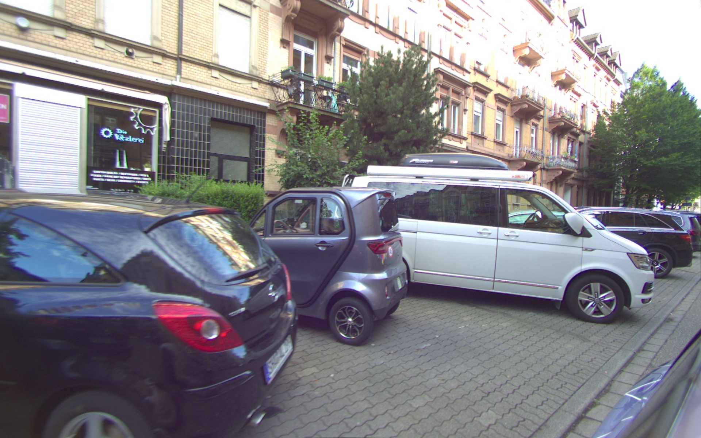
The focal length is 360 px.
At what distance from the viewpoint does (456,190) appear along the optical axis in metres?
5.63

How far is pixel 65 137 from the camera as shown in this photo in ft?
28.8

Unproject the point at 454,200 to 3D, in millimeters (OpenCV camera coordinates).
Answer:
(1679, -205, 5612)

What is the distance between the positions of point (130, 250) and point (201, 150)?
346 inches

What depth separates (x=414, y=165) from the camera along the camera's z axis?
5961mm

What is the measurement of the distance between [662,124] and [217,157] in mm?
31599

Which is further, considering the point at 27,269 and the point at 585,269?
the point at 585,269

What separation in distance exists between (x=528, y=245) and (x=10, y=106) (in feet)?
36.2

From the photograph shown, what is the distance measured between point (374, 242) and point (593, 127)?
130ft

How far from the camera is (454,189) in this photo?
564 centimetres

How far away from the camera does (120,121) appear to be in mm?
14078

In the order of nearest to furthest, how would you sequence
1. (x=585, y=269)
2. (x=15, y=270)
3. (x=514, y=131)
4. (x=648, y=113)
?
(x=15, y=270), (x=585, y=269), (x=514, y=131), (x=648, y=113)

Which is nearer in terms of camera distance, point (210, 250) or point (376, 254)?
point (210, 250)

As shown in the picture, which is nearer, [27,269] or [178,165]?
[27,269]

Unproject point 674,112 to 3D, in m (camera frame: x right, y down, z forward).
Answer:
(24.64, -7.34, 27.13)

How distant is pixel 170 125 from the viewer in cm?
1031

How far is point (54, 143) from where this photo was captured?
8619mm

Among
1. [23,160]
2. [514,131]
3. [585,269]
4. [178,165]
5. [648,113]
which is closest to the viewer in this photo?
[585,269]

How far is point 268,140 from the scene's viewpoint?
1229cm

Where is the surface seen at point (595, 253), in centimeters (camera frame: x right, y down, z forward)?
(348, 52, 506)

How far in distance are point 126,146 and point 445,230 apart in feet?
45.2

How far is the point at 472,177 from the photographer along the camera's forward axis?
5.72 metres

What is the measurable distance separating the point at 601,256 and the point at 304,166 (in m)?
7.51
